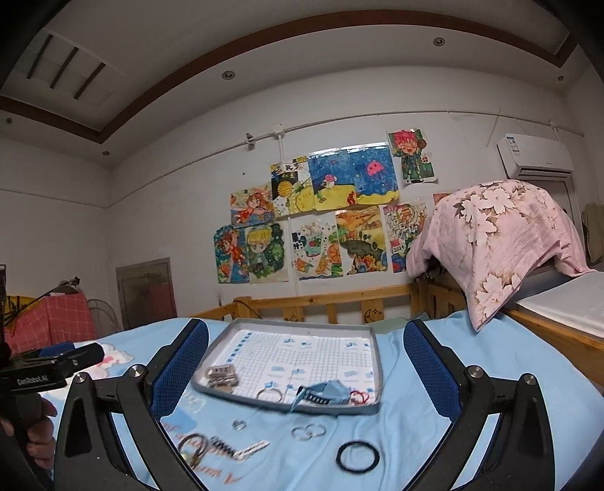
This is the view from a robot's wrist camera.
- farther from camera (point <394, 247> vs the grey tray at <376, 363>): Point <394, 247>.
- closer to viewer the metal buckle at <222, 375> vs the wooden bed rail at <332, 300>: The metal buckle.
- estimated depth of the pink floral blanket at <495, 234>: 40.9 cm.
- est. distance the red heart charm at <359, 397> to the pink floral blanket at <495, 234>: 46.6 cm.
- the blue watch at <325, 393> distance from viewpoint: 31.1 cm.
